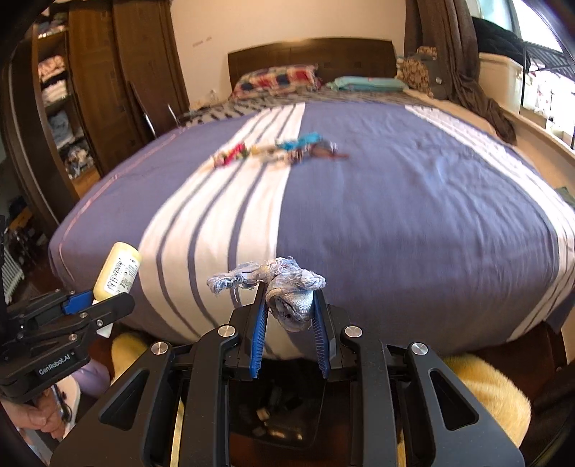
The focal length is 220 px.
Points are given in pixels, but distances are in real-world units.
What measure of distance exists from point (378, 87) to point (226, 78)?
135.0cm

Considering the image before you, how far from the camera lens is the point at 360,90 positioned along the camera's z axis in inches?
48.28

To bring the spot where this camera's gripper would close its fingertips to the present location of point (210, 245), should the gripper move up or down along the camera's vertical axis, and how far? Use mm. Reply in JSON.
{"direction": "up", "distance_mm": 27}

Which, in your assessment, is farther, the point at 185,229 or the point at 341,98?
the point at 341,98

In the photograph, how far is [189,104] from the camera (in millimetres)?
1845

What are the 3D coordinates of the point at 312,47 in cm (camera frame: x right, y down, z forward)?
(21.5, -158.7, 134.9)

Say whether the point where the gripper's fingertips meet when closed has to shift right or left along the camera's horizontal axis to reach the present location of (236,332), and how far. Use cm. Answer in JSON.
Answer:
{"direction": "left", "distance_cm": 2.0}

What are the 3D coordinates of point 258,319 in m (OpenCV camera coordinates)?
(-0.012, 0.035, 0.088)

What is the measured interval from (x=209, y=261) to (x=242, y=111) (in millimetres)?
1099

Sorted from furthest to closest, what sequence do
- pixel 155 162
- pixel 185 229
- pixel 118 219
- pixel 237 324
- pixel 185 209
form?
pixel 155 162 → pixel 118 219 → pixel 185 209 → pixel 185 229 → pixel 237 324

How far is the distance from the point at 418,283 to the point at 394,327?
0.180 feet

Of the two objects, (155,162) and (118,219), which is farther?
(155,162)

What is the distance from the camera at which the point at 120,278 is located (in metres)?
0.138

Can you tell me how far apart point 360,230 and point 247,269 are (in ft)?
0.421

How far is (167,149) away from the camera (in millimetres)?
654

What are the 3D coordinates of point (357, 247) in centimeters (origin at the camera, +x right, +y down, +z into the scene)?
(6.7, 1.0, 20.4)

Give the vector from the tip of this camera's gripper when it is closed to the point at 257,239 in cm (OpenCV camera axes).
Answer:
(-3.1, -3.3, 9.8)

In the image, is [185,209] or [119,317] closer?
[119,317]

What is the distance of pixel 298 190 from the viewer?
0.271m

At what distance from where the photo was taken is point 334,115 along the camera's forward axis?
0.607 m

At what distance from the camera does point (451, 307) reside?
0.580ft

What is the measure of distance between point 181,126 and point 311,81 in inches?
36.55

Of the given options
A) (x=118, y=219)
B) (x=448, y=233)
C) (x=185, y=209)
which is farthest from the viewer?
(x=118, y=219)

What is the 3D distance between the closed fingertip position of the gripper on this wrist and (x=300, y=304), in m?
0.029

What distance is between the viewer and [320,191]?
0.264 meters

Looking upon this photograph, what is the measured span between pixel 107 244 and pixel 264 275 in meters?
0.334

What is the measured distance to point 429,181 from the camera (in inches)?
9.85
